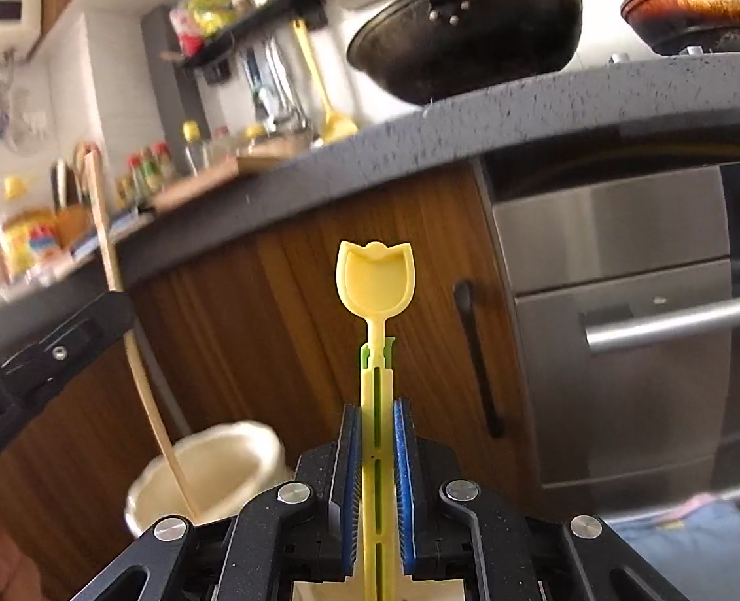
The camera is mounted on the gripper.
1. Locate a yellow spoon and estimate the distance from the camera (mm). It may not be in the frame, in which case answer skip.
[376, 288], 125 mm
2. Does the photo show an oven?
yep
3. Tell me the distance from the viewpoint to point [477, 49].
400 mm
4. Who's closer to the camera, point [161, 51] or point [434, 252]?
point [434, 252]
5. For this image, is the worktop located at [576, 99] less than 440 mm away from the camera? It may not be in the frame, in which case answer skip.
yep
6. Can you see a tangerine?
nope
